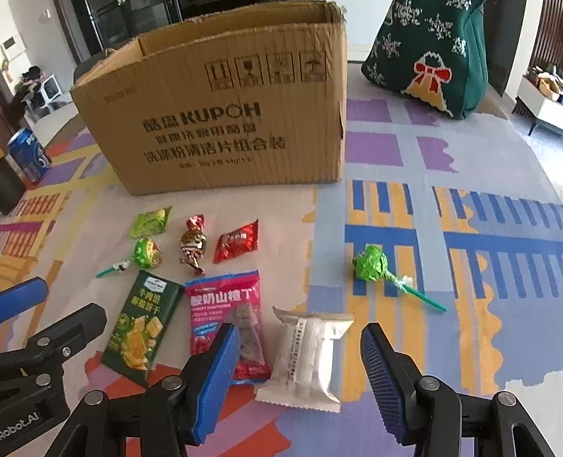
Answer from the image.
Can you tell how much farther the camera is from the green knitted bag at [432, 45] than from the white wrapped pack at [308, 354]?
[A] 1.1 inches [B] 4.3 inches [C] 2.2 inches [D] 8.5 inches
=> B
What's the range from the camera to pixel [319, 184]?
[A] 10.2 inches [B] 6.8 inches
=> A
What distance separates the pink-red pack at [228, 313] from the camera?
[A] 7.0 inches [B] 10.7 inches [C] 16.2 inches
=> A
